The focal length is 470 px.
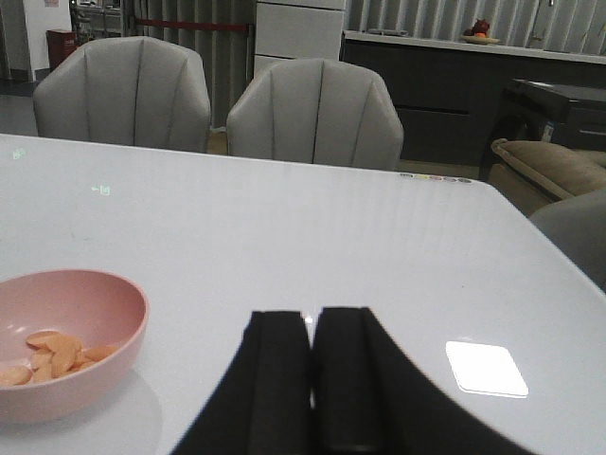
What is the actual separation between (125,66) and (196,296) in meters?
1.072

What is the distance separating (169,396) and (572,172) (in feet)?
4.146

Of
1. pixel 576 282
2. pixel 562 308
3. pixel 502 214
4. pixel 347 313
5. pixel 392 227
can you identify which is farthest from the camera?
pixel 502 214

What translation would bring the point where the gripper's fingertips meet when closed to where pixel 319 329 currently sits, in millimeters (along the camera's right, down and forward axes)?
(1, -7, -14)

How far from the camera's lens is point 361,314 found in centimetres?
10.8

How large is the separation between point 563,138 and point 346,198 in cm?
117.8

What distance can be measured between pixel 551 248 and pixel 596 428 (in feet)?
1.112

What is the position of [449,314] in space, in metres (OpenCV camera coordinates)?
(0.152, 0.100, 0.480)

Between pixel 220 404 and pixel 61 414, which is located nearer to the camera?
pixel 220 404

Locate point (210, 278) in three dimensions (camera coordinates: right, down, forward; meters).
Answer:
(-0.096, 0.066, 0.501)

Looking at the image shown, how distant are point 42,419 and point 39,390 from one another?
0.100 ft

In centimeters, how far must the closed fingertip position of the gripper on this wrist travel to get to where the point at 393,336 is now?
34.1

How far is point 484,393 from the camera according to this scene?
37.9cm

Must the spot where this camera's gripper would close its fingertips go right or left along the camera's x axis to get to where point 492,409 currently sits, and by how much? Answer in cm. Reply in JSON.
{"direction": "right", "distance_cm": 14.6}

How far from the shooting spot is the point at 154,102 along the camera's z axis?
4.342ft

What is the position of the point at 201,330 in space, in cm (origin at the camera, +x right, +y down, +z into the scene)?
(-8.9, 10.2, 41.9)

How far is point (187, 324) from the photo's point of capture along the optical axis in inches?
16.69

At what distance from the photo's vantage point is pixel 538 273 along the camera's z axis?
0.578m

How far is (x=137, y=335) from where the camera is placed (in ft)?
1.038

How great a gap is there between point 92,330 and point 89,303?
0.84 inches

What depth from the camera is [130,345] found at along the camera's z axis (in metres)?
0.311

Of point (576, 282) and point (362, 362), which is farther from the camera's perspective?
point (576, 282)

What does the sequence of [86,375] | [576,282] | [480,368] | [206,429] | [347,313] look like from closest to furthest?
[206,429]
[347,313]
[86,375]
[480,368]
[576,282]

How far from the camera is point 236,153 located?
1238mm

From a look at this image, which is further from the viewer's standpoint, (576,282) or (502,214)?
(502,214)

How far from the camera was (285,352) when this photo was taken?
0.093 meters

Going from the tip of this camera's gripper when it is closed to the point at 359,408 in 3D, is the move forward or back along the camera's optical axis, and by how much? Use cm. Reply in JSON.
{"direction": "back", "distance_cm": 3.8}
